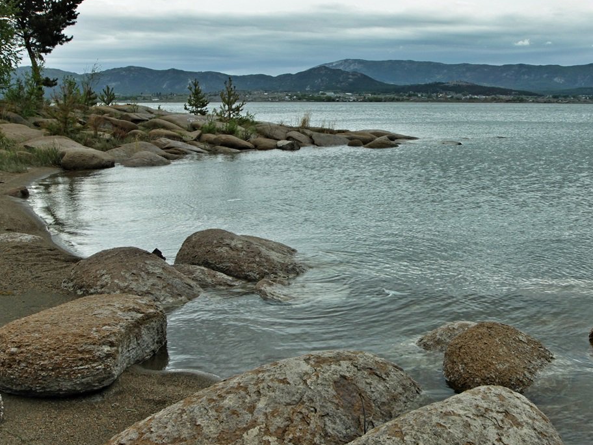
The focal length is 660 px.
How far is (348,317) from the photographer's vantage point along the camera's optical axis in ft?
30.0

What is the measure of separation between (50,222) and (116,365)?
10.5 m

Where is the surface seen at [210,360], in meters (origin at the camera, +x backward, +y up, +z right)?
(-7.69, -1.58, -0.98)

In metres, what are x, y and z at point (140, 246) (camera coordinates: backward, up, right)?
(-14.07, -0.51, -3.20)

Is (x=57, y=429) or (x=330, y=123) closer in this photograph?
(x=57, y=429)

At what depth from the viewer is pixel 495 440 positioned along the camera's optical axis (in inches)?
174

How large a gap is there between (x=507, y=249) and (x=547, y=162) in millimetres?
19871

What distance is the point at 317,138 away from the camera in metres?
43.8

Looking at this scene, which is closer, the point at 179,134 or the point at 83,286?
the point at 83,286

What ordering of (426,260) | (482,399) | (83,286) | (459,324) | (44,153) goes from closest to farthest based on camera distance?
(482,399) → (459,324) → (83,286) → (426,260) → (44,153)

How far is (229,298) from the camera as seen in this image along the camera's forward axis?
993 cm

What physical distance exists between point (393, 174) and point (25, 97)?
82.1 feet

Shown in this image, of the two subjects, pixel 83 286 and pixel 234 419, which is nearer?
pixel 234 419

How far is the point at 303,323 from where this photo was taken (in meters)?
8.90

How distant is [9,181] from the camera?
21.9 m

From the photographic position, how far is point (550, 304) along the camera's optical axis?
31.0 feet

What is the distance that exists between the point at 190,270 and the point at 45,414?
4.82m

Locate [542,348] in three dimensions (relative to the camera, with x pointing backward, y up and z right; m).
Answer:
(-7.29, -1.42, 2.78)

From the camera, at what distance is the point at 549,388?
6.59 meters

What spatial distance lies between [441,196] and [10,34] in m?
30.6

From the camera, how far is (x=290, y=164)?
105 ft

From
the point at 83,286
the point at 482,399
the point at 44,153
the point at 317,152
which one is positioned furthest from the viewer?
the point at 317,152

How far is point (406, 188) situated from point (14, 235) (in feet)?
44.5
